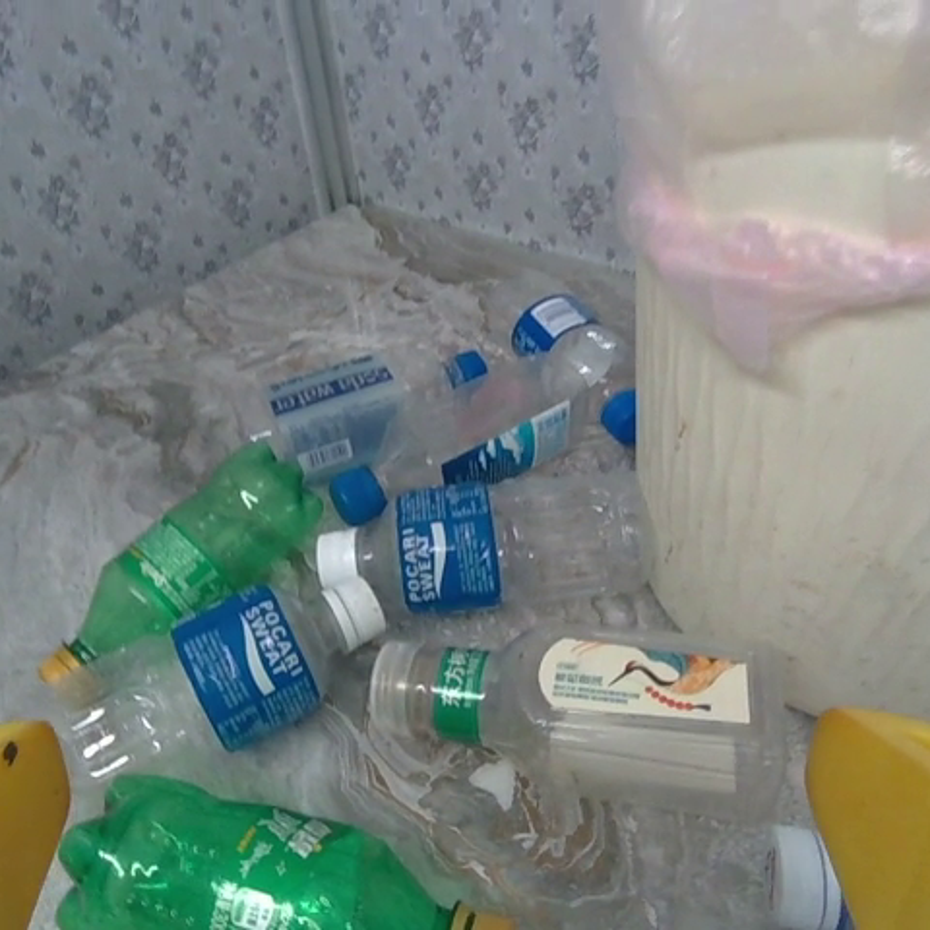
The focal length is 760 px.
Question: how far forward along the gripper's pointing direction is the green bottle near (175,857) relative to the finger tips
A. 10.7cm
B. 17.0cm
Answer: A

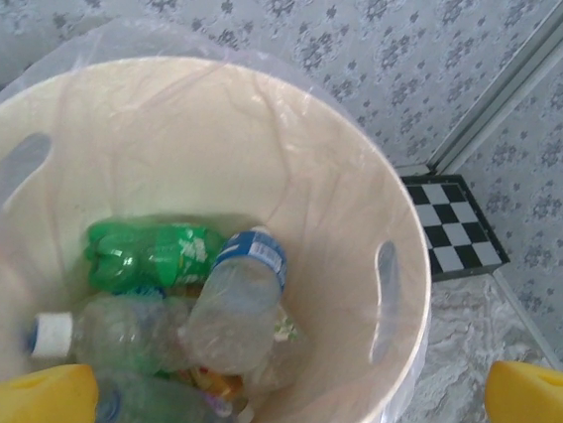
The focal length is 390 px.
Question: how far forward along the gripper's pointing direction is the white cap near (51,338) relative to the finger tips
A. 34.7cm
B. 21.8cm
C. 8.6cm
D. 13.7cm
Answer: D

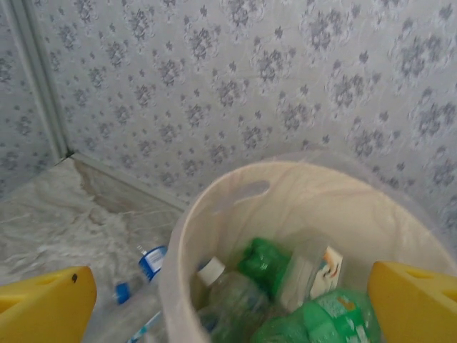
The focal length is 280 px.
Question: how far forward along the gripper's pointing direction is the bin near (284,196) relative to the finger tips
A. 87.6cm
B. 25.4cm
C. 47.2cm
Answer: B

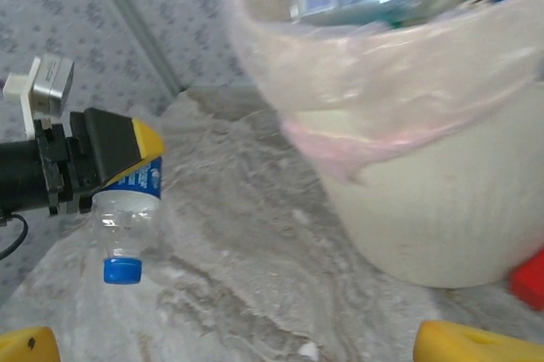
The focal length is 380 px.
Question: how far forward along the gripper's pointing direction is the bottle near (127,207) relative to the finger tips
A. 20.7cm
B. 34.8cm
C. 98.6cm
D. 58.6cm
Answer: A

